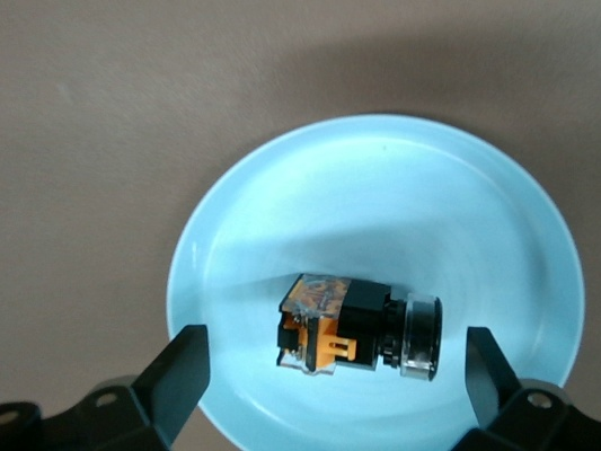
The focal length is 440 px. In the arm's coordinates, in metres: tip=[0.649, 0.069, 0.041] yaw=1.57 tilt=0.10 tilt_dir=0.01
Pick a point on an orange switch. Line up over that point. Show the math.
Orange switch: pixel (358, 324)
Going straight down, the gripper lands at: (338, 337)
Offset right in the image ≈ 0.008 m
Offset up in the image ≈ 0.005 m
Image right, in the arm's axes = (cos(yaw), sin(yaw)) = (cos(1.57), sin(1.57)) = (0.001, 1.000)
Image up, in the arm's axes = (-sin(yaw), cos(yaw)) = (-1.000, 0.001)
Move = offset right * image right + offset up * image up = 0.008 * (0.001, 1.000) + 0.005 * (-1.000, 0.001) = (-0.005, 0.008) m
Target = tip + move = (0.649, 0.069) + (-0.005, 0.008) = (0.644, 0.077) m
Length of the move = sqrt((-0.005)^2 + 0.008^2) = 0.009 m
Lined up before moving (within 0.02 m)? 0.009 < 0.02, so yes
